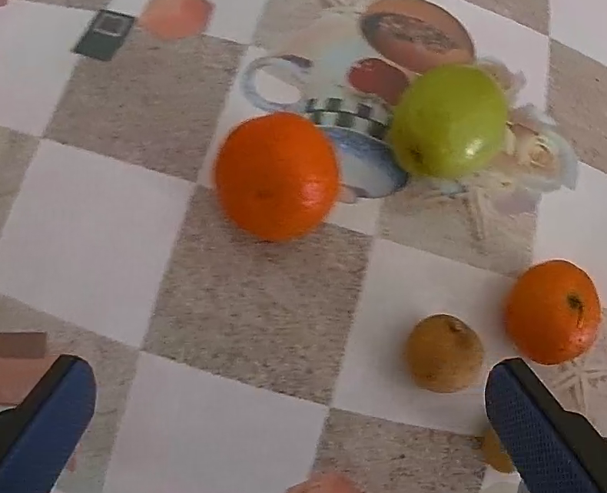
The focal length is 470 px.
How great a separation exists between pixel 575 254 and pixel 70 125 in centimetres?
21.4

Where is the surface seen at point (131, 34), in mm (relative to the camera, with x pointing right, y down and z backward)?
(-72, -88, -173)

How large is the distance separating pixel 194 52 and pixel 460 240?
0.421 feet

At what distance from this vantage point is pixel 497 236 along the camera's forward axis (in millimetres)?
175

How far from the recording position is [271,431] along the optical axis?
0.152m

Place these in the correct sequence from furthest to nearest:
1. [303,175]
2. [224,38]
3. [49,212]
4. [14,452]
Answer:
[224,38] → [49,212] → [303,175] → [14,452]

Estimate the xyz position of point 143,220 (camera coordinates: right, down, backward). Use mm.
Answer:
(-57, -9, -161)

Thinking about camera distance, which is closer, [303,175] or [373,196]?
[303,175]

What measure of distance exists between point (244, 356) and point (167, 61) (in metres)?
0.118

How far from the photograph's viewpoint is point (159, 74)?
172 mm

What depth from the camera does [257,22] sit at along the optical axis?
0.181 meters

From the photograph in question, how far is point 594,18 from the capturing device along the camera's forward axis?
0.667ft

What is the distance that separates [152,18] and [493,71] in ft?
0.496

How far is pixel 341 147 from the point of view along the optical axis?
6.87 inches

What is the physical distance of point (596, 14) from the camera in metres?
0.204

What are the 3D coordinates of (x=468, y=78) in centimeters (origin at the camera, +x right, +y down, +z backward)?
(5.7, -5.7, -14.9)

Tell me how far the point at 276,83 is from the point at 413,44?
0.064m

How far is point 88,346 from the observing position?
150 millimetres

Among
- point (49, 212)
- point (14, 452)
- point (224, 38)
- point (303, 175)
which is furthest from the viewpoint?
point (224, 38)

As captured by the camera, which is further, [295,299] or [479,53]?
[479,53]

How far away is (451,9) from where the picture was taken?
0.631 ft

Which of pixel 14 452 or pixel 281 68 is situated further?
pixel 281 68
